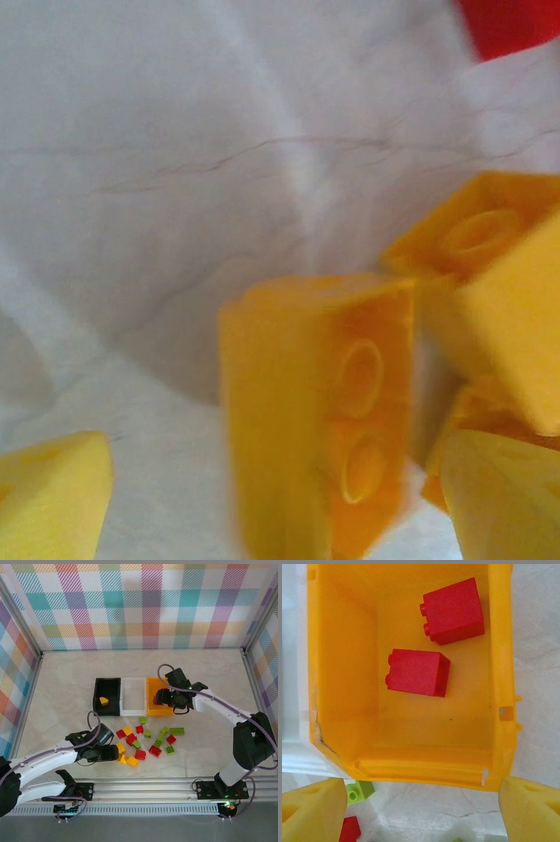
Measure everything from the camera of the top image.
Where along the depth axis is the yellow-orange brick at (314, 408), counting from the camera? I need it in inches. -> 2.8
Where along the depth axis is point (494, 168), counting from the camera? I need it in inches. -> 4.1
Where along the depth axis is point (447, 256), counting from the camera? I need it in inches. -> 3.5
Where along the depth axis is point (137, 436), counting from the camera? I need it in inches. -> 4.0
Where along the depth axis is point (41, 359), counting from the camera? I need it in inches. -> 3.6
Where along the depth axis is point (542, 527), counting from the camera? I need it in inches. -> 2.4
